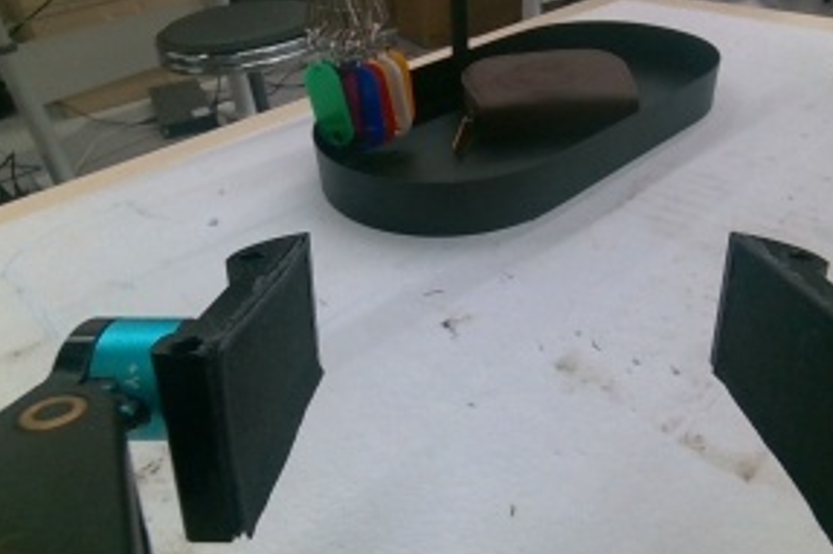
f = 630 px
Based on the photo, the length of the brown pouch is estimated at 11 centimeters.
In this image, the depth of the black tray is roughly 30 centimeters.
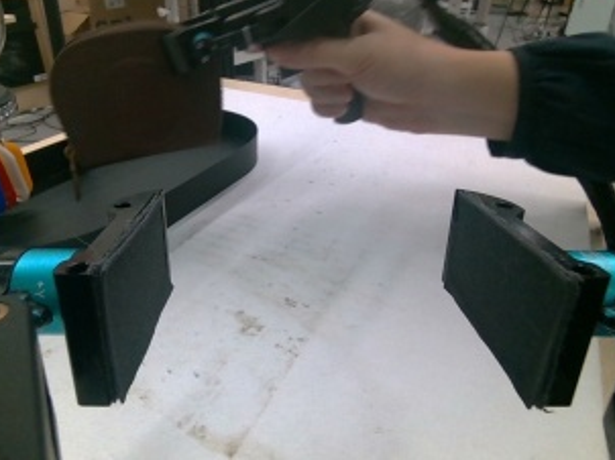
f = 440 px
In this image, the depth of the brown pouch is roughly 29 centimeters.
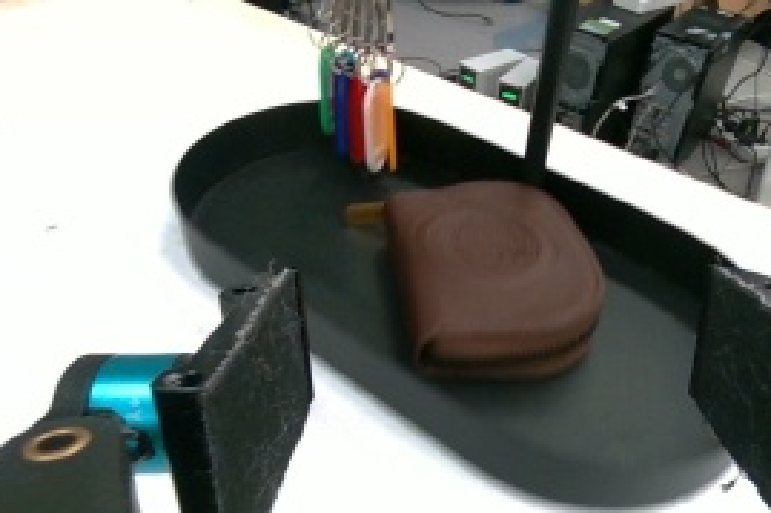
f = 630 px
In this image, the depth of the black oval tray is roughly 24 centimeters.
